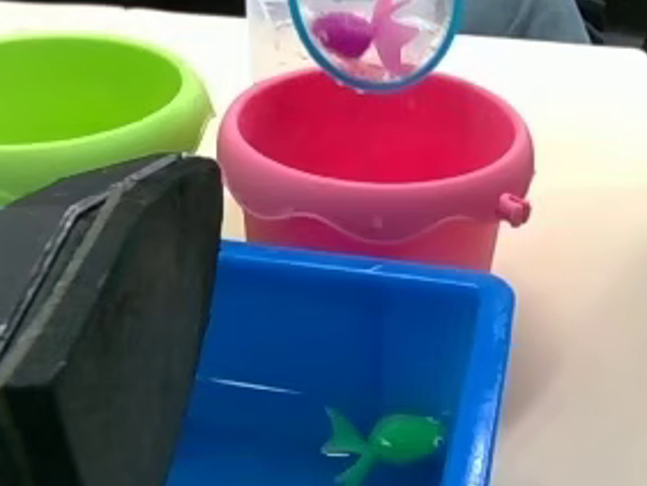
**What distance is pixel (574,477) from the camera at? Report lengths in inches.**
about 12.1 in

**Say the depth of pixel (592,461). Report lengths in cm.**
about 31.3 cm

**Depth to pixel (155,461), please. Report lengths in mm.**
about 80 mm

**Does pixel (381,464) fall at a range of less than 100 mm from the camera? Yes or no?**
no

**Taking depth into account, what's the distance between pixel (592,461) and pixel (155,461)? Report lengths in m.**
about 0.264 m

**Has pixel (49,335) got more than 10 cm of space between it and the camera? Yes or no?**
no

